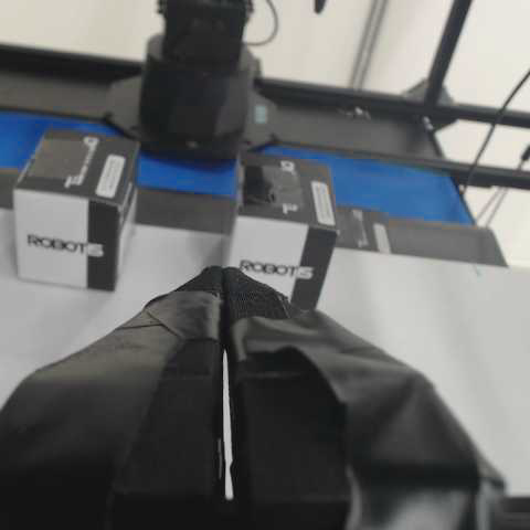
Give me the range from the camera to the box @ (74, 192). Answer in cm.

31.9 cm

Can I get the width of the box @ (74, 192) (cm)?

5.5 cm

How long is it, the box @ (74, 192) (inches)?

3.1 in

